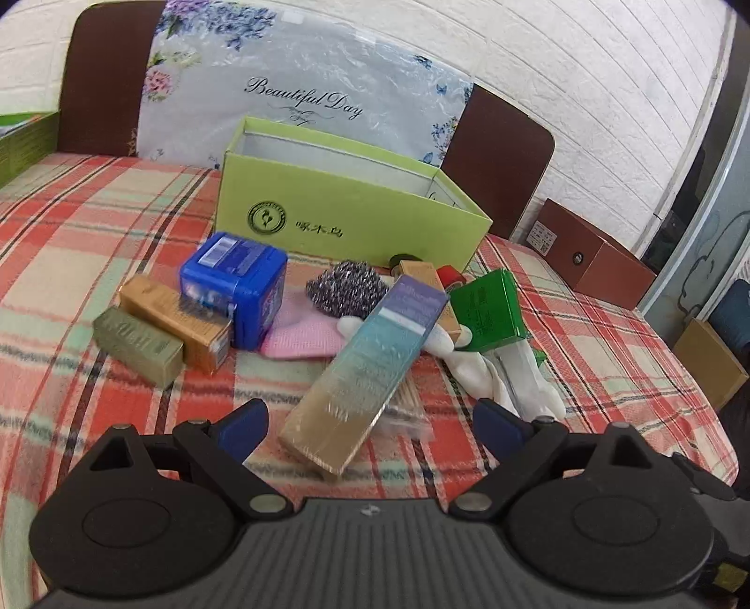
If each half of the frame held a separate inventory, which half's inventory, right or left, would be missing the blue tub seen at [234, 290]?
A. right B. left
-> A
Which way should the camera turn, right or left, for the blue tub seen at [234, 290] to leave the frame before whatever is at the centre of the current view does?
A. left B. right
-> B
